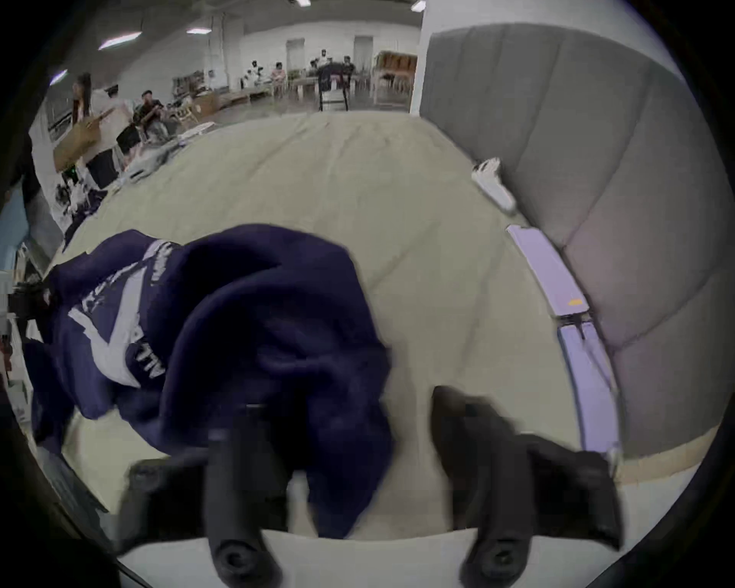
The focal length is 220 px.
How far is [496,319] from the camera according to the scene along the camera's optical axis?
0.180m

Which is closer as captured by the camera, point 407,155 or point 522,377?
point 522,377

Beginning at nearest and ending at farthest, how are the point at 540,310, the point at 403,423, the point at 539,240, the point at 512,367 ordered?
1. the point at 403,423
2. the point at 512,367
3. the point at 540,310
4. the point at 539,240

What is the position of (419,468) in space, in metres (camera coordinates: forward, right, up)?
(0.114, 0.035, -0.118)

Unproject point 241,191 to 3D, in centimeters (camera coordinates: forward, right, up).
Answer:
(26.3, -18.5, 15.2)

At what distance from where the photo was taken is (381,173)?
1.000ft

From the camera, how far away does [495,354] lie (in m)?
0.162

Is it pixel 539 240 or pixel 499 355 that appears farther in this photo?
pixel 539 240

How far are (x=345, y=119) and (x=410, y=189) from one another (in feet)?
1.445

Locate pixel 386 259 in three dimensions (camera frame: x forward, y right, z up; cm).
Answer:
(20.8, 1.8, 3.4)

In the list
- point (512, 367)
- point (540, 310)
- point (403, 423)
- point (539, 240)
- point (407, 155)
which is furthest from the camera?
point (407, 155)

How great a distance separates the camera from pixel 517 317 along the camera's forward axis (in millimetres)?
183

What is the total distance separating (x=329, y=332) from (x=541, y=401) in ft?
0.629

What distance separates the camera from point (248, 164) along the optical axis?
1.030 ft

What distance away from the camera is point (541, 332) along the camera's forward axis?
17.5 centimetres

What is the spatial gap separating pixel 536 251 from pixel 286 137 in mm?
537

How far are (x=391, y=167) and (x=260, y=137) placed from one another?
36.3 cm

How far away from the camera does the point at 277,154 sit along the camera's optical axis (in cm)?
33.7

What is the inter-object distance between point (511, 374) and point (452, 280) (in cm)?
10.4

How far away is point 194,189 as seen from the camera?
0.274m

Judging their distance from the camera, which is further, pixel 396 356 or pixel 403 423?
pixel 396 356

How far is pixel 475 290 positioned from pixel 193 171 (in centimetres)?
55.2

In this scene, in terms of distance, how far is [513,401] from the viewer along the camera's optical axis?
0.457ft
